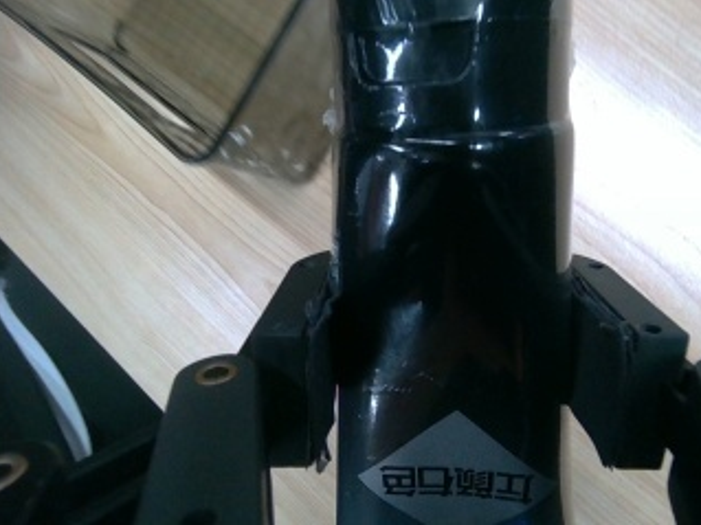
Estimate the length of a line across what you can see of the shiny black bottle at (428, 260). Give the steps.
True size ≈ 3.9 cm
Opposite edges: (335, 259), (566, 263)
Size in the image = √((566 - 335)² + (263 - 259)²) = 231 px
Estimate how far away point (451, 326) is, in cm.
7.7
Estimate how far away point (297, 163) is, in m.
0.229
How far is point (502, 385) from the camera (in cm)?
7.8
